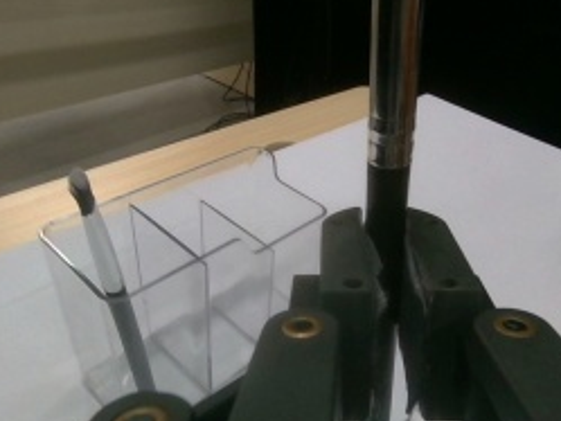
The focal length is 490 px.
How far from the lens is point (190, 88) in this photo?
2.226 meters

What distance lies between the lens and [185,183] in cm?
26.4

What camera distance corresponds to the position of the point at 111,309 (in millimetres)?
187

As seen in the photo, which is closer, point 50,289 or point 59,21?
point 50,289

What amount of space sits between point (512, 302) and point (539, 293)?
28 millimetres

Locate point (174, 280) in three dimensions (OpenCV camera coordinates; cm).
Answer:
(-4.2, 2.8, 20.1)

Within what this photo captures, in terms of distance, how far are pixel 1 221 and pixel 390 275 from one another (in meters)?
0.405

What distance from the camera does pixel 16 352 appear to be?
0.286m

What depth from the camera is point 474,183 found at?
47.1cm

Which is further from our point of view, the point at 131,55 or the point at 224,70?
the point at 224,70

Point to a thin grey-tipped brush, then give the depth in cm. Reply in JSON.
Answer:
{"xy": [111, 275], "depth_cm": 18.0}

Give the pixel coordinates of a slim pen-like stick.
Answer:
(393, 118)

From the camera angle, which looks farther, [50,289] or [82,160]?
[82,160]

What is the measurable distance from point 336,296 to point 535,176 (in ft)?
1.619

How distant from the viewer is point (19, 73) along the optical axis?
4.509 ft

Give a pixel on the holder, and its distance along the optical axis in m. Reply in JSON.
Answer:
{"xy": [183, 275], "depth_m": 0.204}

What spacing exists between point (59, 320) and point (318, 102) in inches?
17.72

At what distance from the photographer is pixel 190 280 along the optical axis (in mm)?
208

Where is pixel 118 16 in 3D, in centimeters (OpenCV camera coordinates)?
(-46.7, -56.6, 149.1)

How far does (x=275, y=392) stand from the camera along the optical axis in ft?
0.188
